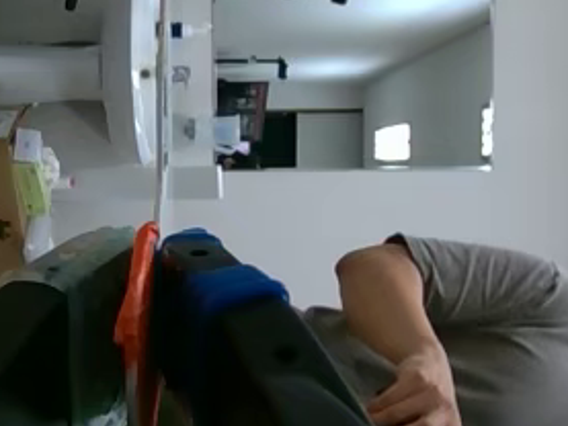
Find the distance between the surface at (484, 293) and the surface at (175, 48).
1.67 m

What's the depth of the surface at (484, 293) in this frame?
0.98 m

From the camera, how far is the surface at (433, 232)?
2.52 m

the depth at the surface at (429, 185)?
2.51 m

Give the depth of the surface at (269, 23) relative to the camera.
2.59 m

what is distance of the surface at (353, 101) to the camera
2.69 m

